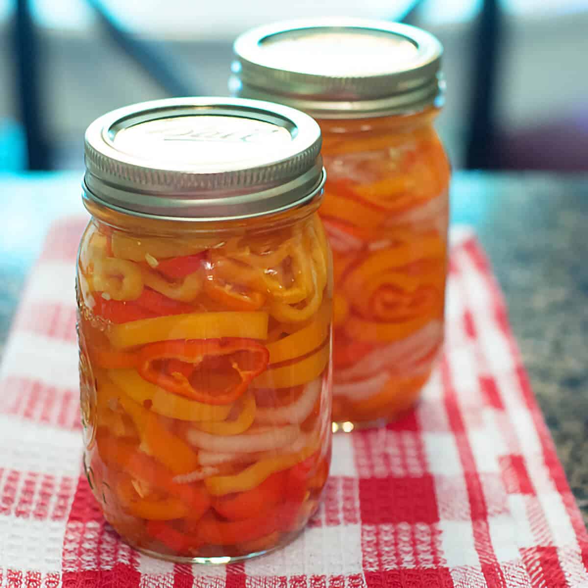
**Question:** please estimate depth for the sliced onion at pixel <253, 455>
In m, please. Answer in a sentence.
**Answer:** From the viewpoint of this photo, the sliced onion at pixel <253, 455> is 0.473 m away.

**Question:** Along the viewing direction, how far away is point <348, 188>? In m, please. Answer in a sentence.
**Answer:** Point <348, 188> lies at roughly 0.529 m from the camera.

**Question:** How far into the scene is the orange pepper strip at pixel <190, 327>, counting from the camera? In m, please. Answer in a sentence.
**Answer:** The range from the camera to the orange pepper strip at pixel <190, 327> is 0.451 m.

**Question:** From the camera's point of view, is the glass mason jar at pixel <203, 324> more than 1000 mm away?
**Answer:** No

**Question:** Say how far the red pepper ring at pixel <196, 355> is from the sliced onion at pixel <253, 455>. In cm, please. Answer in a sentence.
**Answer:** The sliced onion at pixel <253, 455> lies at a distance from the red pepper ring at pixel <196, 355> of about 4.1 cm.

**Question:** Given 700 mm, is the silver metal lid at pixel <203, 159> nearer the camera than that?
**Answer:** Yes

